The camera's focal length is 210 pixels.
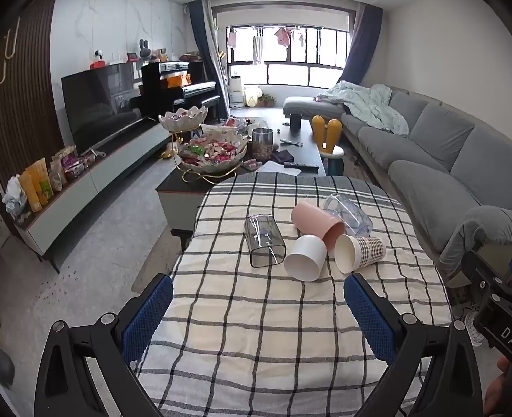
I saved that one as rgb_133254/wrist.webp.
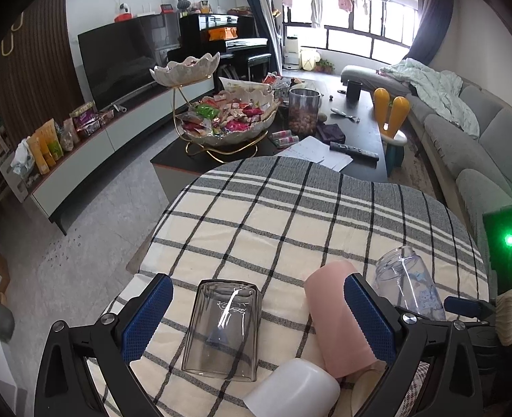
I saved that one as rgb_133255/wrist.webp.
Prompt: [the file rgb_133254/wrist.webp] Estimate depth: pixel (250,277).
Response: It's 14.4 inches away.

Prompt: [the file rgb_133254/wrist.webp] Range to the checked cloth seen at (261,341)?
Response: Its depth is about 10.5 inches.

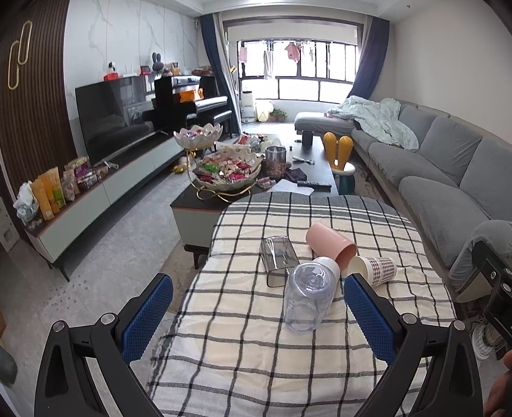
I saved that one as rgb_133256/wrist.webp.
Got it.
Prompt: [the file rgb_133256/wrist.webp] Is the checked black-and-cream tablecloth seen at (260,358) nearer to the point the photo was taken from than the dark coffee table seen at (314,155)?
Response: Yes

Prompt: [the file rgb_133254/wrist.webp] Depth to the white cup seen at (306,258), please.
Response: It's about 12.8 inches away.

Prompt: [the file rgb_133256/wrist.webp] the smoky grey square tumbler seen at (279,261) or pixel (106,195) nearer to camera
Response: The smoky grey square tumbler seen at (279,261) is the nearer one.

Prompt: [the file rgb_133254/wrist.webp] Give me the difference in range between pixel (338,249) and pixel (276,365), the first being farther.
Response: Something like 5.8 inches.

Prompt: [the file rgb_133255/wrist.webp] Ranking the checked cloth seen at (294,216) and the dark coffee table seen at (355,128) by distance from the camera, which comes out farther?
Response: The dark coffee table is farther.

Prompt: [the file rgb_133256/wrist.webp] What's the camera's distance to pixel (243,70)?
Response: It's roughly 154.7 inches from the lens.

